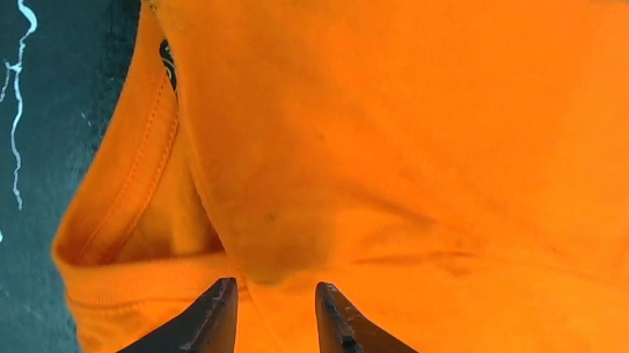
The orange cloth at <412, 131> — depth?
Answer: 6.4 inches.
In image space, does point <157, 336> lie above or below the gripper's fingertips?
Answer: Below.
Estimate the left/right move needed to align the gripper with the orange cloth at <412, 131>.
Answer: 1.9 inches right.
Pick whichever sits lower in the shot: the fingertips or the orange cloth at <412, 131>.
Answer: The fingertips.
